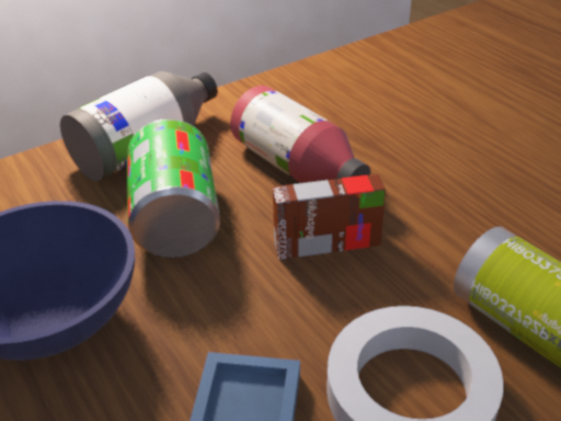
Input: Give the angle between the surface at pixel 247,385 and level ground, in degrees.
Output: 0°
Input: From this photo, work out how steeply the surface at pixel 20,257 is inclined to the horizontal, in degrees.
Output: 51°
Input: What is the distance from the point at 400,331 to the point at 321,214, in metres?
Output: 0.118 m
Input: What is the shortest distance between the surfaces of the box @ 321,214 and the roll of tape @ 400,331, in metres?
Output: 0.090 m
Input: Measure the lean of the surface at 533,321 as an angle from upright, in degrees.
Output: 17°
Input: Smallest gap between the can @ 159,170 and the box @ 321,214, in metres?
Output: 0.045 m
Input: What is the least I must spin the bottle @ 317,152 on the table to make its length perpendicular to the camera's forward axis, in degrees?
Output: 50°
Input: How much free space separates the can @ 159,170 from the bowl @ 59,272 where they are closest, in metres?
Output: 0.015 m
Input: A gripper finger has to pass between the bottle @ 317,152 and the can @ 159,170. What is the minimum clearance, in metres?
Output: 0.045 m
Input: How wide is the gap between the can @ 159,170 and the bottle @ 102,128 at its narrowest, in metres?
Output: 0.015 m
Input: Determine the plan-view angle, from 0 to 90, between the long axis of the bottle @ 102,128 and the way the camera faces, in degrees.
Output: 44°
